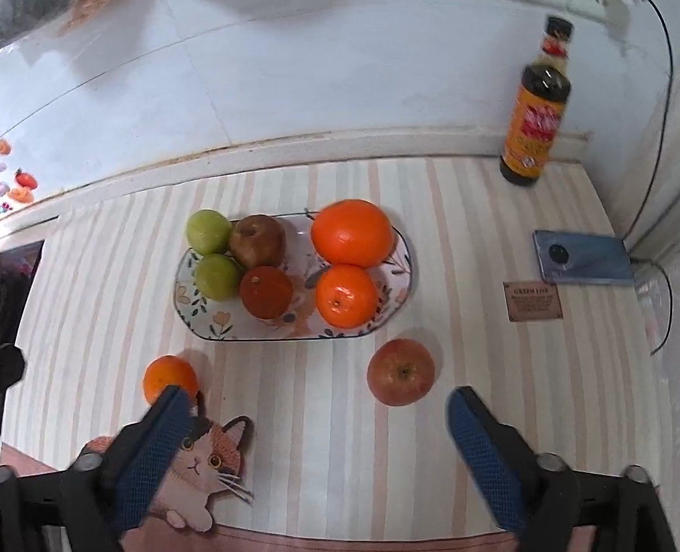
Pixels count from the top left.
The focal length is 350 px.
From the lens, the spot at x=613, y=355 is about 31 centimeters away.
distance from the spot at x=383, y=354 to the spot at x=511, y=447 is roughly 23 centimeters
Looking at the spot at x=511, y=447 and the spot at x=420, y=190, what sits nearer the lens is the spot at x=511, y=447.
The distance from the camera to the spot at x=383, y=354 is 30 centimeters.
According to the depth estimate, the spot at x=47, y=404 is 35 centimeters from the camera.
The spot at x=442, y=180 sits 45 centimeters from the camera.
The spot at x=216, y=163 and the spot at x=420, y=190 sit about 29 centimeters from each other.
